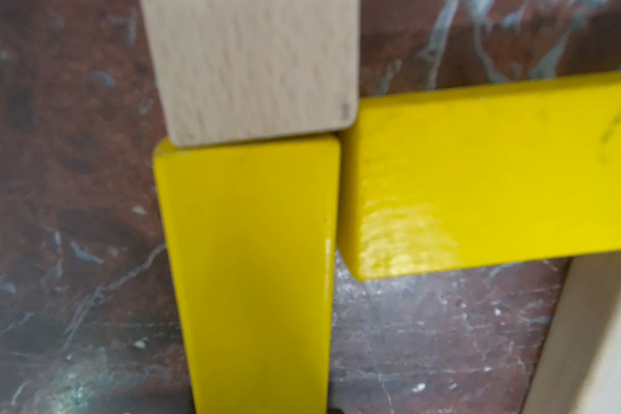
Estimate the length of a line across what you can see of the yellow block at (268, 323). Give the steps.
Actual span ≈ 2.9 cm
Edges: (181, 326), (330, 321)
Span in pixels = √((330 - 181)² + (326 - 321)²) = 149 px
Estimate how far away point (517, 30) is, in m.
0.062
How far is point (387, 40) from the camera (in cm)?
6.1
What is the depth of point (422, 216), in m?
0.059
